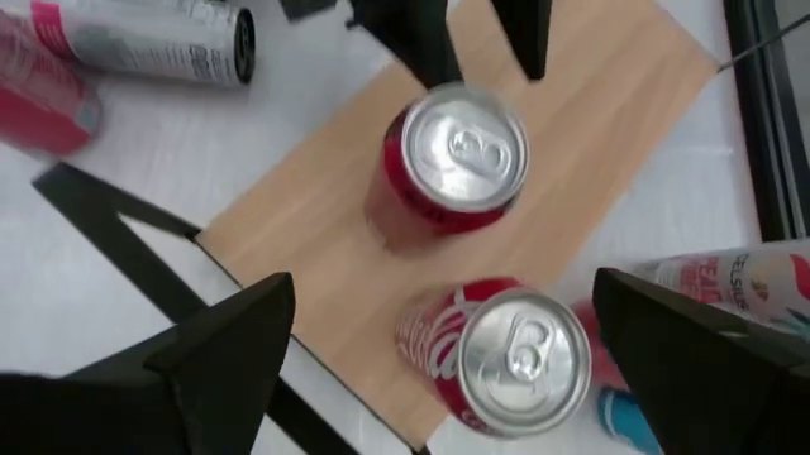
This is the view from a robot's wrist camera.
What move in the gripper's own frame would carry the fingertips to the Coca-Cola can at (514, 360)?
right 3.1 cm; down 4.6 cm; forward 3.2 cm
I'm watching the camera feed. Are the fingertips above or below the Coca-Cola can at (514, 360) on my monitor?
above
